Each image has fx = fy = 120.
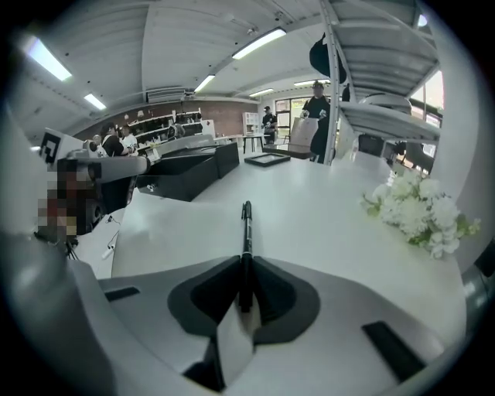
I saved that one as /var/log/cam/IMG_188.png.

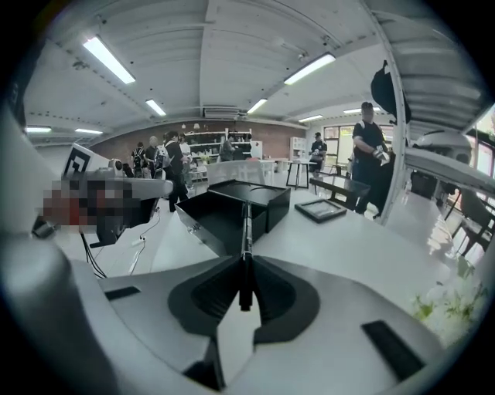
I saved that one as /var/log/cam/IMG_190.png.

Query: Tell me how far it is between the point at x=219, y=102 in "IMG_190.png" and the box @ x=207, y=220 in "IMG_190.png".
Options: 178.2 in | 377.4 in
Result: 178.2 in
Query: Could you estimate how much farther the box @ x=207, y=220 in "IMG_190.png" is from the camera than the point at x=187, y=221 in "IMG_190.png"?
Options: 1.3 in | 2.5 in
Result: 2.5 in
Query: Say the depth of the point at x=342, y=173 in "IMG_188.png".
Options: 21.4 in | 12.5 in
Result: 12.5 in
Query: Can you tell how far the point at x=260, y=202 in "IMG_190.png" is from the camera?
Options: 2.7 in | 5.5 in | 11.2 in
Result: 11.2 in
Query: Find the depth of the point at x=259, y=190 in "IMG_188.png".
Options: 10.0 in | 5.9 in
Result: 10.0 in
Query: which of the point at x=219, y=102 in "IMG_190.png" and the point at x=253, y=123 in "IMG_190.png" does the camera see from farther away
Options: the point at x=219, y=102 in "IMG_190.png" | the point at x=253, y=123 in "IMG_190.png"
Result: the point at x=253, y=123 in "IMG_190.png"
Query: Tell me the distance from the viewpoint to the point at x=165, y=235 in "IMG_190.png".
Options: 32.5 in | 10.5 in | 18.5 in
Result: 10.5 in
